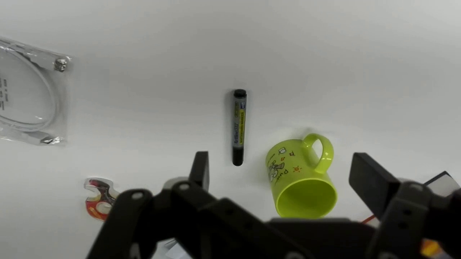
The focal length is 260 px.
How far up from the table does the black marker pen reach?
I'd say 1.8 cm.

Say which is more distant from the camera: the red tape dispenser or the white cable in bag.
That's the red tape dispenser.

